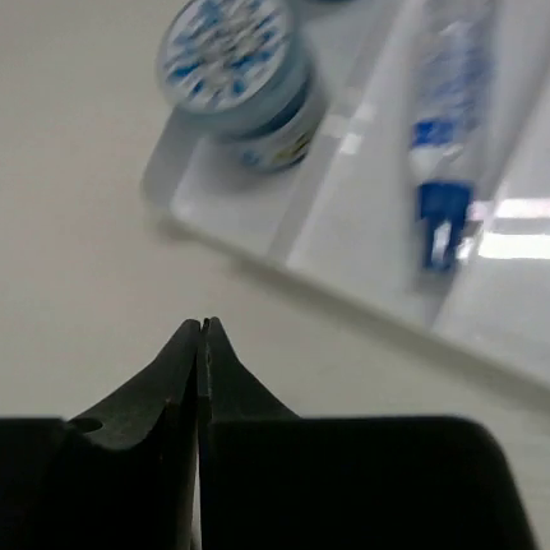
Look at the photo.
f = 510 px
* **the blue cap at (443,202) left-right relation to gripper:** Right
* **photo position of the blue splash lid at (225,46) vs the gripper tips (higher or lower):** Higher
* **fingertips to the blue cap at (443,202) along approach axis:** 7.3 cm
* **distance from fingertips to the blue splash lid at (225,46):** 12.7 cm
